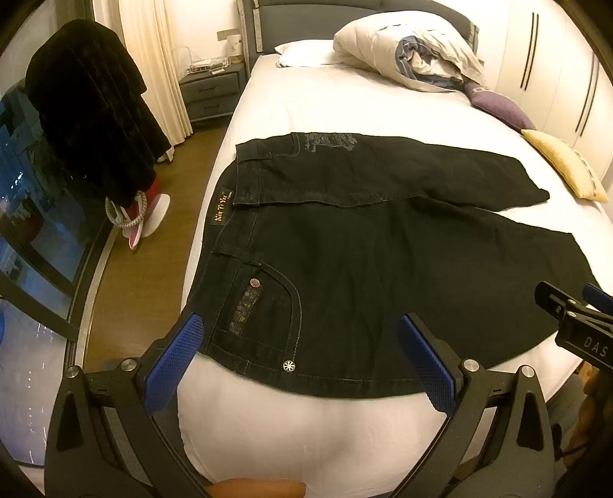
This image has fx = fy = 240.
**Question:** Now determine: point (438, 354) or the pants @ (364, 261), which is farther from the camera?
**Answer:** the pants @ (364, 261)

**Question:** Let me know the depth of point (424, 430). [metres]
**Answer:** about 0.149m

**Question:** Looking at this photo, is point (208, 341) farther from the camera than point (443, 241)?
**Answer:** no

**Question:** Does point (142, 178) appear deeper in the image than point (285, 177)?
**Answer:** yes

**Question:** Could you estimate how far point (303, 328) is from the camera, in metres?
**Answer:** about 0.216m

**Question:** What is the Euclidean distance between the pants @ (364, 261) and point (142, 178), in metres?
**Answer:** about 0.971m

